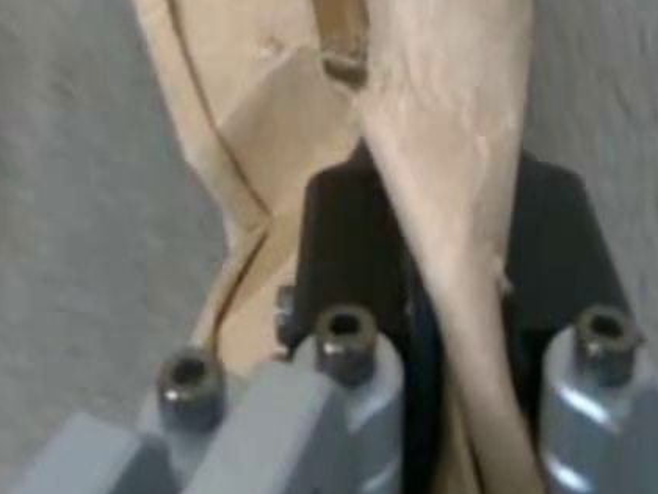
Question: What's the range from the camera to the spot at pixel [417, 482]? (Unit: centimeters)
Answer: As far as I can tell, the spot at pixel [417, 482] is 10.3 cm from the camera.

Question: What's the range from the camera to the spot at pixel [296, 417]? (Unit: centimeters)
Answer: As far as I can tell, the spot at pixel [296, 417] is 7.8 cm from the camera.

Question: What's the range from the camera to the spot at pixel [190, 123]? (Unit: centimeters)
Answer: As far as I can tell, the spot at pixel [190, 123] is 15.6 cm from the camera.

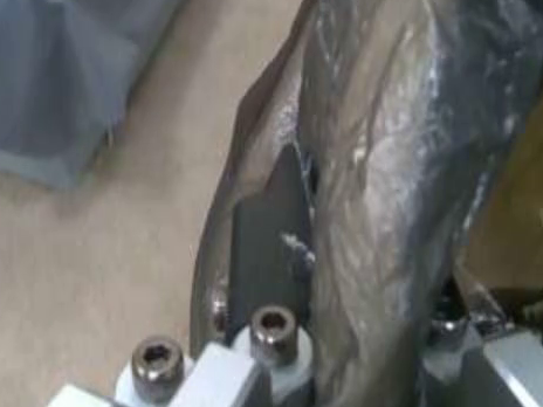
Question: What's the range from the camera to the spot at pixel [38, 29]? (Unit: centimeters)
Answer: As far as I can tell, the spot at pixel [38, 29] is 51.6 cm from the camera.

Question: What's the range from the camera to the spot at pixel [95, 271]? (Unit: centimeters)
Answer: As far as I can tell, the spot at pixel [95, 271] is 65.2 cm from the camera.

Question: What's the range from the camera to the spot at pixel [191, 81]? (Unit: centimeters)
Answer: As far as I can tell, the spot at pixel [191, 81] is 83.0 cm from the camera.

